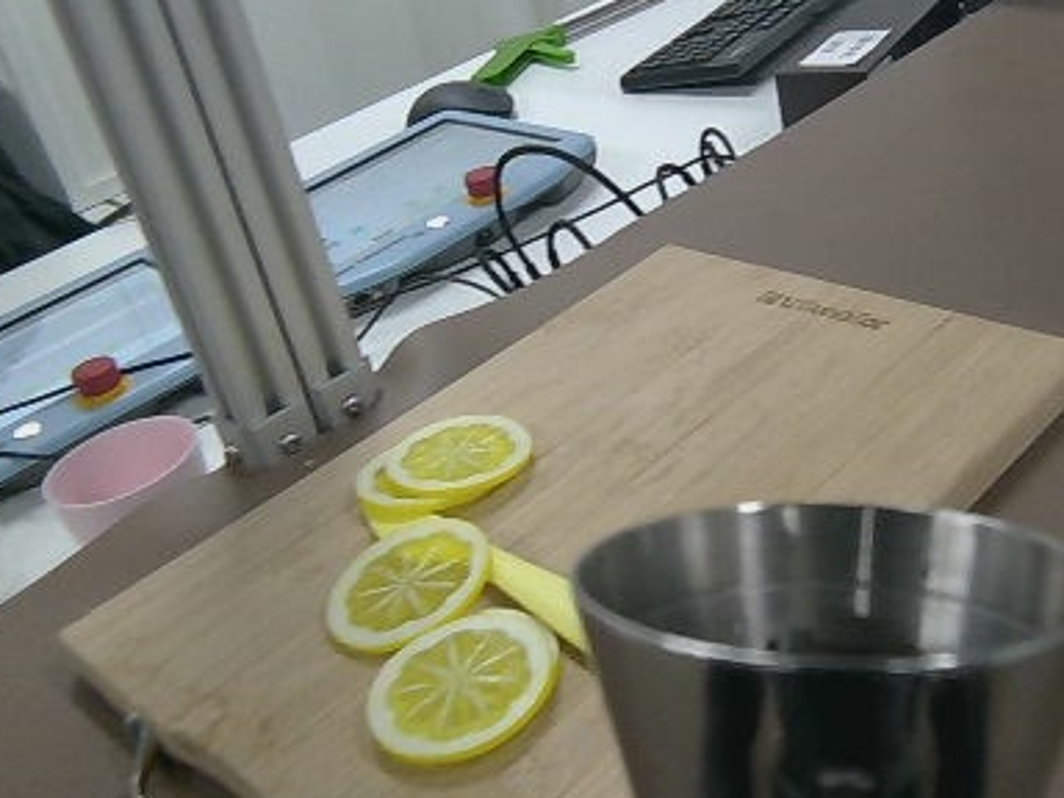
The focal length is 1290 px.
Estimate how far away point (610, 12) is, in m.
1.52
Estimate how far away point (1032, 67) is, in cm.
84.0
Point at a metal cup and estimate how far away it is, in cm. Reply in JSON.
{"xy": [838, 685], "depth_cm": 9.5}
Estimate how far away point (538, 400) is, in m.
0.55
